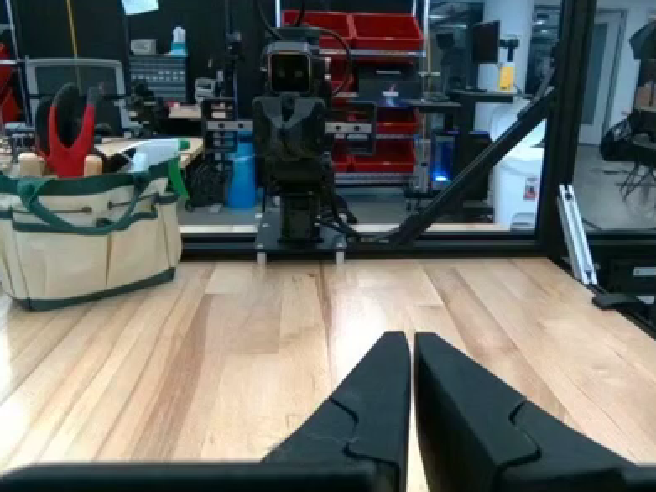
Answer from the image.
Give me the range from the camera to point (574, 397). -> about 16.9 in
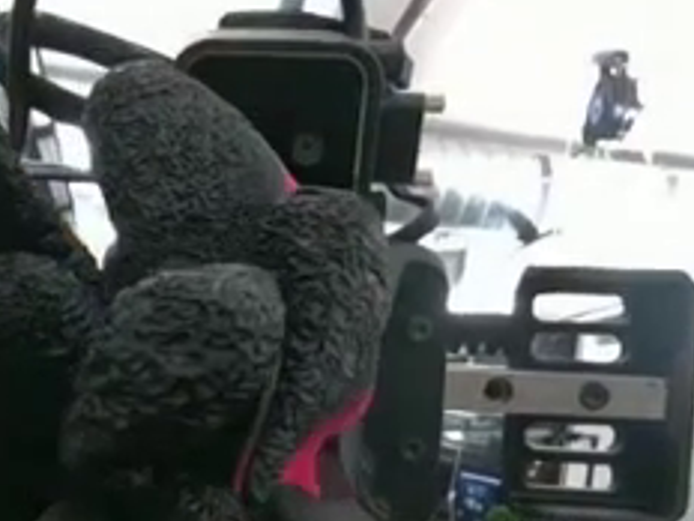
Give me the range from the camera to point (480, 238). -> about 208.1 in
